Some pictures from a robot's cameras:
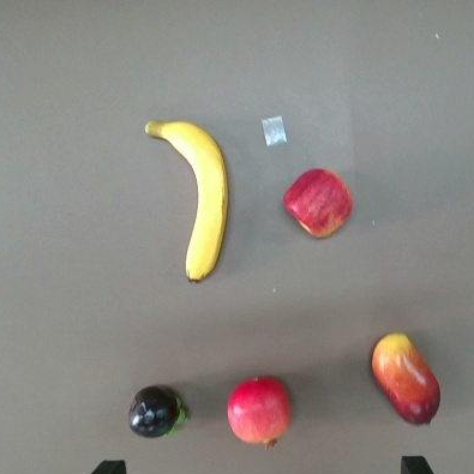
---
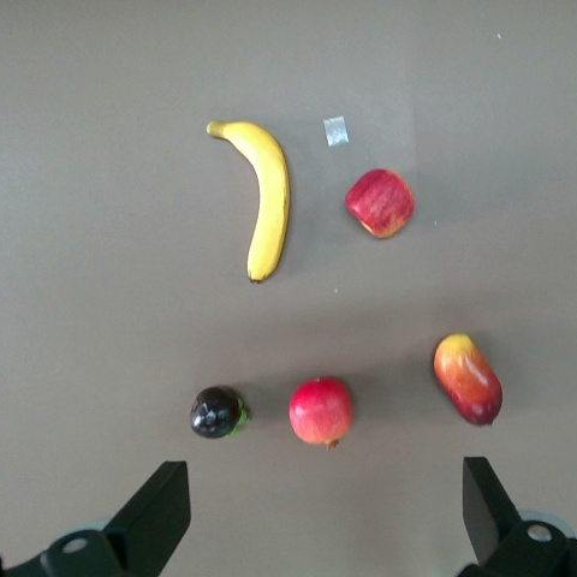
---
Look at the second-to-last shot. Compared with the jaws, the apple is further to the right in the image.
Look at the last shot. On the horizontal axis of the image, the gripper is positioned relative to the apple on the left.
